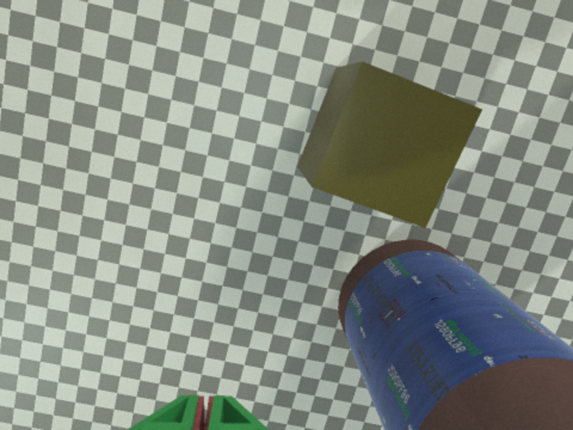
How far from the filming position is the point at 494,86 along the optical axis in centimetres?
19.7

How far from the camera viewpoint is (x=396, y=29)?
0.187 meters

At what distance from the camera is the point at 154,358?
216mm

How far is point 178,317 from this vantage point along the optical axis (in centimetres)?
21.1

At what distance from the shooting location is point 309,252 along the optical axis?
209 millimetres

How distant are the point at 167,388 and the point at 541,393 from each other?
167 millimetres

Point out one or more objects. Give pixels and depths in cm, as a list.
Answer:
- cube (386, 142): 15.5 cm
- bottle (464, 351): 12.9 cm

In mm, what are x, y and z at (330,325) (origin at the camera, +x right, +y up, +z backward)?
(20, -52, -220)

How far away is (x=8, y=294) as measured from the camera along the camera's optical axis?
0.660 ft

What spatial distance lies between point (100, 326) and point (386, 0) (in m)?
0.187

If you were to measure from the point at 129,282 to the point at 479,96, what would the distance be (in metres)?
0.171

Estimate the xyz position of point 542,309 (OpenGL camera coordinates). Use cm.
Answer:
(12.1, -4.5, -22.7)

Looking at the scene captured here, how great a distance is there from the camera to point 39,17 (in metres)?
0.173

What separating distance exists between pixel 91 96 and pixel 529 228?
0.199 meters

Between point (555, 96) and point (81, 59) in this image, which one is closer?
point (81, 59)

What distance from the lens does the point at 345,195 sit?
158 millimetres
